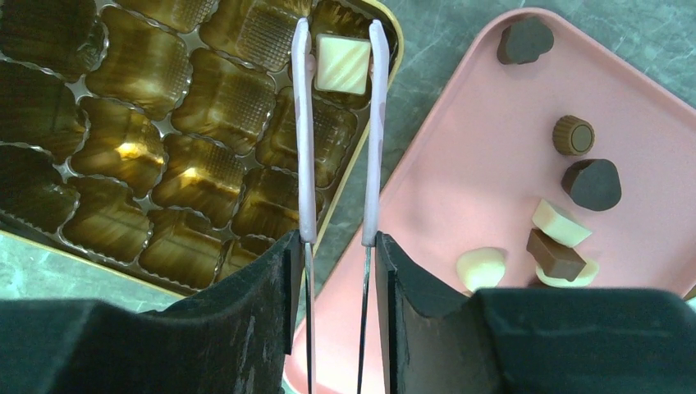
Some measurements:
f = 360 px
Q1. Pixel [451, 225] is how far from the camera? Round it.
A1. It's about 0.24 meters away.

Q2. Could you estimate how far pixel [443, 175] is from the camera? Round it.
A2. Pixel [443, 175] sits about 0.23 meters away.

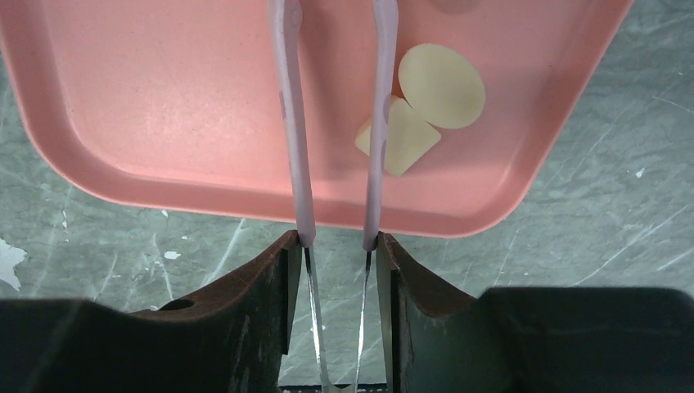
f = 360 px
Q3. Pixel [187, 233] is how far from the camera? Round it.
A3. It's about 0.19 meters away.

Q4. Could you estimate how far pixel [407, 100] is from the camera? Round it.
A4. Pixel [407, 100] sits about 0.14 meters away.

